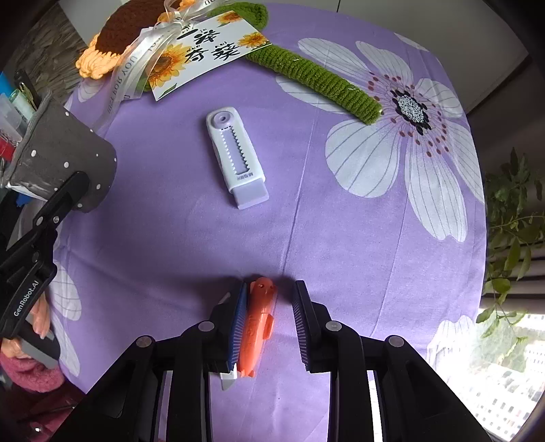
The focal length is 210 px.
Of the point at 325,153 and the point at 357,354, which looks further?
the point at 325,153

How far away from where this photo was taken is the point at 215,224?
0.134 metres

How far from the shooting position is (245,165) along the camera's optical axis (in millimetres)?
126

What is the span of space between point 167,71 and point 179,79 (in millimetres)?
19

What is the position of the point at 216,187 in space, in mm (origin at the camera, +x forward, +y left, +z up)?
(138, 37, 31)

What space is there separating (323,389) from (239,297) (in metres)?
0.099

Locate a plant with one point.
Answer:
(510, 238)

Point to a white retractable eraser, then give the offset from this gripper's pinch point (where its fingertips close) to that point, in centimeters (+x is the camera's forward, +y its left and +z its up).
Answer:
[235,156], offset (-0.3, 2.4, 8.5)

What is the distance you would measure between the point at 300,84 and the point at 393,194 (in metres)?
0.123

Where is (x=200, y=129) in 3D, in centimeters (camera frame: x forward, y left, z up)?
(14.5, 5.6, 8.2)

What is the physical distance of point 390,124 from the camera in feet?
0.483

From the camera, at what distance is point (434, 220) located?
135 mm

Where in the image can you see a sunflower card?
[201,54]

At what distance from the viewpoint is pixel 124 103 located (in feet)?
0.489

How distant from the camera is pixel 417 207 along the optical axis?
137 mm

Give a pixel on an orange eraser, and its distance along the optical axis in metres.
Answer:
(257,333), 0.111 metres

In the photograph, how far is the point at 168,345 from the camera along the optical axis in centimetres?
6.4

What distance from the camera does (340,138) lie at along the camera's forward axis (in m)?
0.144

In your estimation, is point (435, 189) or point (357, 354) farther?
point (435, 189)

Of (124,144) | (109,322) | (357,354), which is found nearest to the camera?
(357,354)

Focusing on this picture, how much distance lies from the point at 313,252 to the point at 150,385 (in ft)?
0.375
